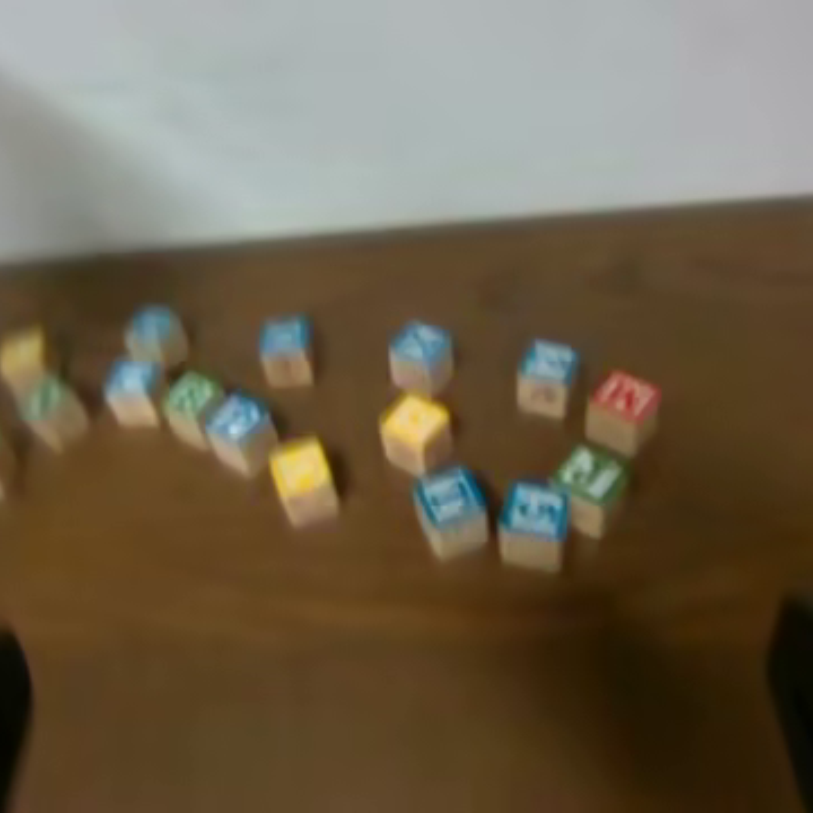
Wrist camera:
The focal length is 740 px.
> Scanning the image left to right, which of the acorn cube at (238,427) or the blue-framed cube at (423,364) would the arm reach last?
The blue-framed cube
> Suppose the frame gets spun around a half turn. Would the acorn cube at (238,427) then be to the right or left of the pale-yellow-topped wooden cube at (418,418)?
Right
